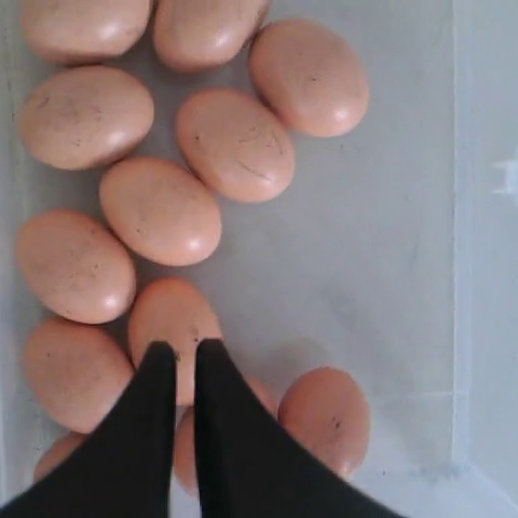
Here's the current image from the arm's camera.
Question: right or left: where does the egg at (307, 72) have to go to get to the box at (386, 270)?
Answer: right

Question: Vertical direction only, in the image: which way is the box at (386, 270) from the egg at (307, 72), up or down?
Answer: down

